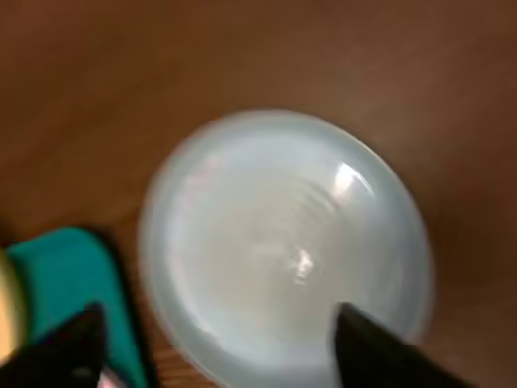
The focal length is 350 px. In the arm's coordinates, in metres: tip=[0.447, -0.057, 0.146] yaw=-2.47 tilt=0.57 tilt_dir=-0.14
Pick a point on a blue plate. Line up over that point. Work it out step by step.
Blue plate: pixel (287, 243)
Where the gripper would land: (311, 239)
Error right in the image: about -0.017 m
Error up in the image: about -0.003 m
Image right, in the arm's axes = (cos(yaw), sin(yaw)) = (cos(-2.47), sin(-2.47)) = (-0.783, -0.622)
Image up, in the arm's axes = (-sin(yaw), cos(yaw)) = (0.622, -0.783)
Move = error right * image right + error up * image up = -0.017 * (-0.783, -0.622) + (-0.003) * (0.622, -0.783) = (0.011, 0.013) m
New position = tip + move = (0.447, -0.057) + (0.011, 0.013) = (0.458, -0.044) m
Length of the move = sqrt(0.011^2 + 0.013^2) = 0.017 m
Lined up to begin with (within 0.02 m)? 0.017 < 0.02, so yes
